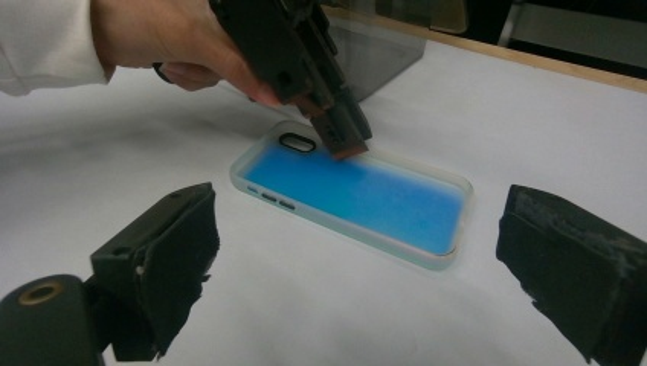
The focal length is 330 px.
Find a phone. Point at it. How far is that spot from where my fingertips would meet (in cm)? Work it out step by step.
Where the fingertips would meet: at (349, 201), depth: about 11.2 cm
Phone: at (389, 202), depth: about 21.0 cm
Forward = object depth - fingertip depth = 21.0 - 11.2 = 9.8 cm
Right of the fingertips: about 3.3 cm
Down from the fingertips: about 0.6 cm
Total distance = sqrt(forward^2 + right^2 + down^2) = sqrt(9.8^2 + 3.3^2 + 0.6^2) = 10.4 cm
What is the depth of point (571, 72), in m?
0.399
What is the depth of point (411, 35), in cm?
33.3
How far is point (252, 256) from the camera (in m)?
0.180
